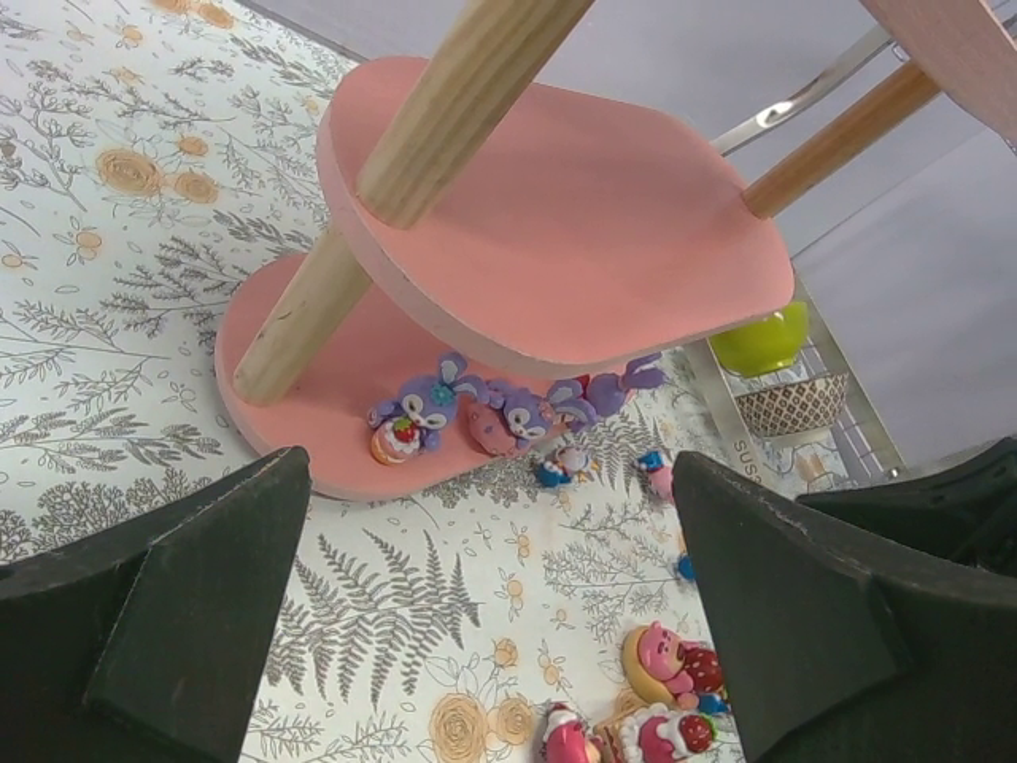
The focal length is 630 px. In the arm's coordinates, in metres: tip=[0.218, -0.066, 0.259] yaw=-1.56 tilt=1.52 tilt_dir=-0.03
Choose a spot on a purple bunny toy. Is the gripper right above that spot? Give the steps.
Purple bunny toy: at (528, 414)
Where the gripper would land: (211, 654)
Error right in the image ~ 0.138 m
Error up in the image ~ 0.151 m
Image right, in the arm's axes = (cos(yaw), sin(yaw)) = (cos(-1.56), sin(-1.56)) = (0.011, -1.000)
Image up, in the arm's axes = (-sin(yaw), cos(yaw)) = (1.000, 0.011)
Move = error right * image right + error up * image up = 0.138 * (0.011, -1.000) + 0.151 * (1.000, 0.011) = (0.153, -0.136) m
Target = tip + move = (0.218, -0.066) + (0.153, -0.136) = (0.371, -0.202) m
Length of the move = sqrt(0.153**2 + (-0.136)**2) = 0.205 m
Lined up (within 0.02 m)? 0.205 >= 0.02, so no
